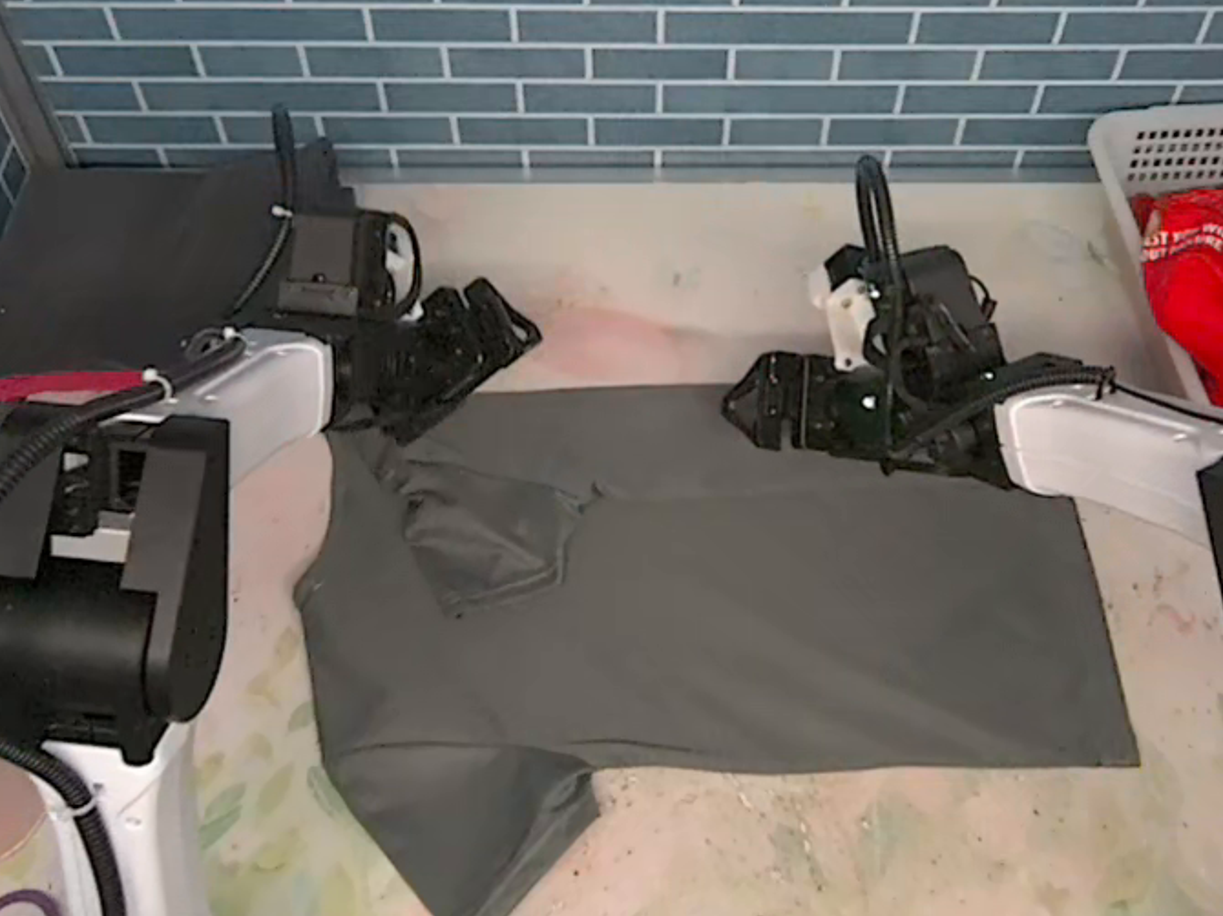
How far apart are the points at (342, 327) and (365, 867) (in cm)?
34.9
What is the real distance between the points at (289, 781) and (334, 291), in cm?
33.0
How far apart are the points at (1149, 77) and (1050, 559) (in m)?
0.460
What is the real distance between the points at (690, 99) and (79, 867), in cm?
80.6
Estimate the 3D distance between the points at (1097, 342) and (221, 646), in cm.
78.6
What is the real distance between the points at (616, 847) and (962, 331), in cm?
39.6
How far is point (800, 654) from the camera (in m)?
0.935
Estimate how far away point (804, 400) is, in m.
0.902
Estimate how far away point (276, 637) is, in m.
0.947
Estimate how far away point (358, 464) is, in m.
1.034
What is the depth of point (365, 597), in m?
0.962
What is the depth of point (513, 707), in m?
0.918
